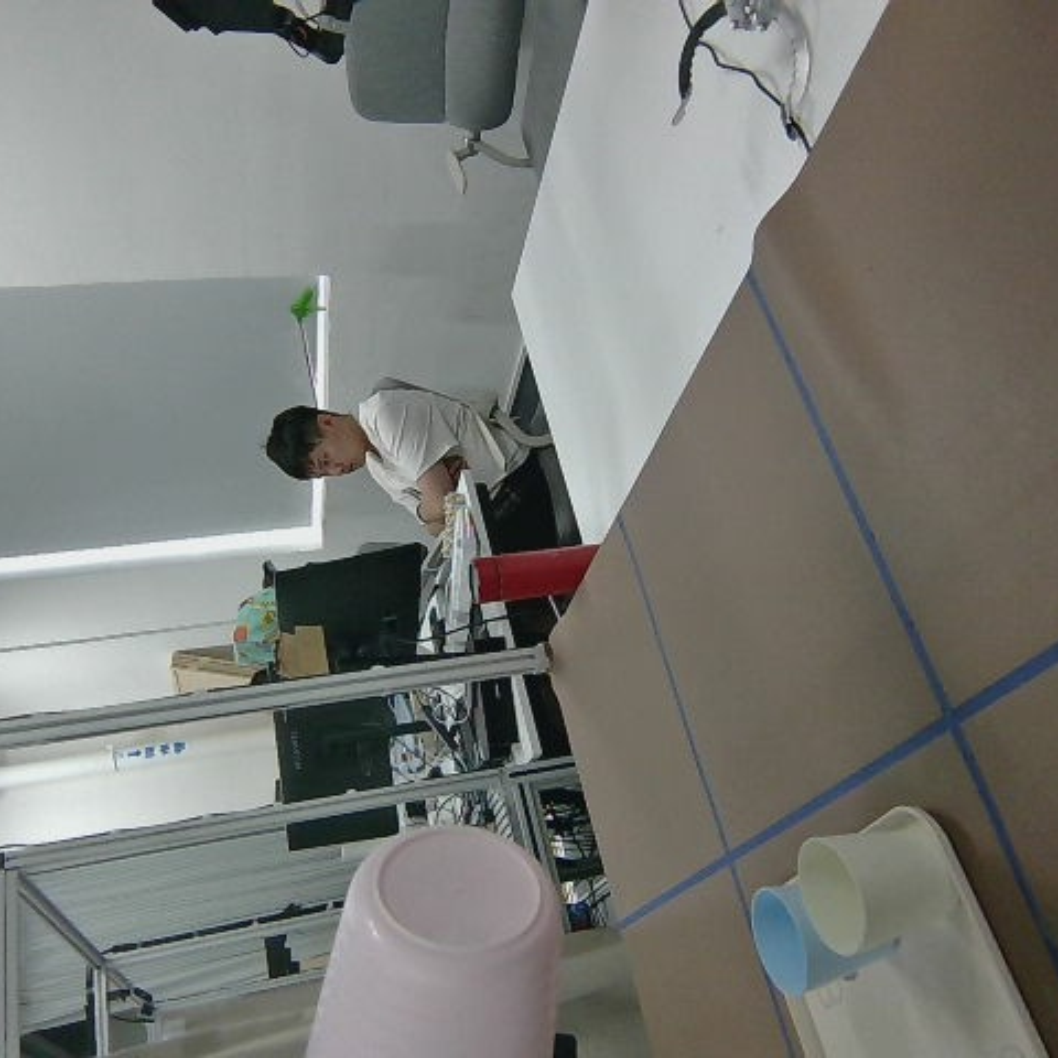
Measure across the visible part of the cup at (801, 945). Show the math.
Physical span ≈ 8.4 cm
Endpoints: (752, 915), (851, 976)
Apparent span = √((851 - 752)² + (976 - 915)²) = 116 px
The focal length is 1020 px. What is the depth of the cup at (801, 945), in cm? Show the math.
Distance = focal length × physical span / apparent span = 1020 × 8.4 / 116 = 73.9 cm
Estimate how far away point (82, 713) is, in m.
1.336
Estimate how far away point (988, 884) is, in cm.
64.8
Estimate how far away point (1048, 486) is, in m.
0.567
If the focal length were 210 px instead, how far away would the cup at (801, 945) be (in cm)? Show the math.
Distance = focal length × physical span / apparent span = 210 × 8.4 / 116 = 15.2 cm
